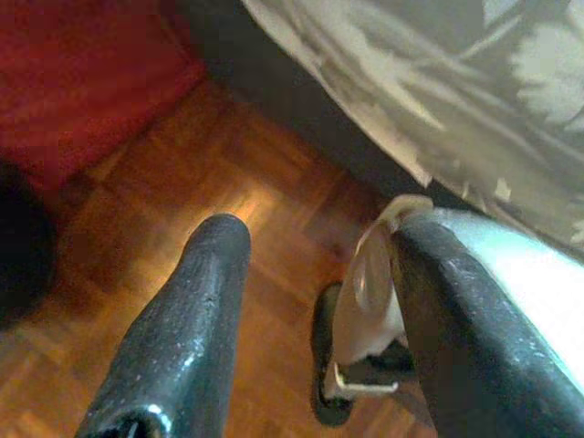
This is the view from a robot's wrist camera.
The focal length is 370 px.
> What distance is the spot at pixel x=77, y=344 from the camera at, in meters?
0.56 m
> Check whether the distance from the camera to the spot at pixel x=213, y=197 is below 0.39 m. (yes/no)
No
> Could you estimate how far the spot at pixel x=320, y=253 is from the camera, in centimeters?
58 cm
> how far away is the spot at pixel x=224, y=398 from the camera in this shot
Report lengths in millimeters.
68 mm
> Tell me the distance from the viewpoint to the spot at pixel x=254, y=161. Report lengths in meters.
0.58 m
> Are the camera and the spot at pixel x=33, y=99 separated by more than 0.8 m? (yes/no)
No
